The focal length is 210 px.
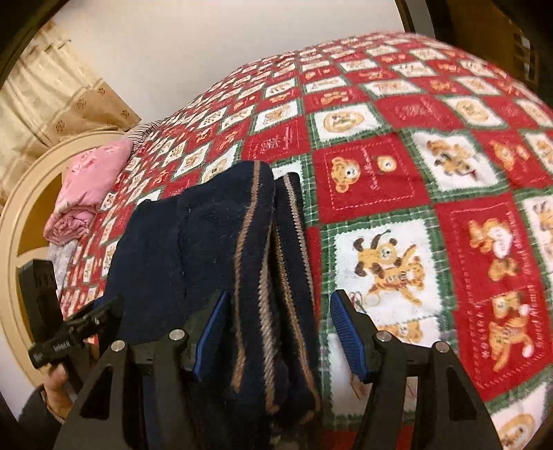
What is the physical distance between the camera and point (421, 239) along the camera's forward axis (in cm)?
12.8

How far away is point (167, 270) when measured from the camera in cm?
14.2

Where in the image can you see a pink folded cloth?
[90, 187]

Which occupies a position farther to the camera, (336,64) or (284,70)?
(284,70)

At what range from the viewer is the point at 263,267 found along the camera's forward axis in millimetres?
116

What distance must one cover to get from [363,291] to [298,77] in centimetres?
50.8

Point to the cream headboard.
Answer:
(21, 215)

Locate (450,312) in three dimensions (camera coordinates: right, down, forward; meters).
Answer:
(0.108, 0.047, 0.096)

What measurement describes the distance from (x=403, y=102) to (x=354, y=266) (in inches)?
9.10

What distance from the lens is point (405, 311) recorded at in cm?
11.1

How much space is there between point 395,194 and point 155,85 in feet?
6.486

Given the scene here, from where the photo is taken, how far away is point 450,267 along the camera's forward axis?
10.9 cm

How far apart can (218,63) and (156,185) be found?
1.583 metres

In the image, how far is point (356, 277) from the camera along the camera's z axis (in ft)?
0.448

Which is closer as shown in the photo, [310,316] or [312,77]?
[310,316]

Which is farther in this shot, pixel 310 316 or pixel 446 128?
pixel 446 128

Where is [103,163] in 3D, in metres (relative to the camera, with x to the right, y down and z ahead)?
(-0.847, -0.360, 0.712)

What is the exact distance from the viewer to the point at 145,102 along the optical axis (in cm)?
126.1

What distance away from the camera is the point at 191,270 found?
0.132 m
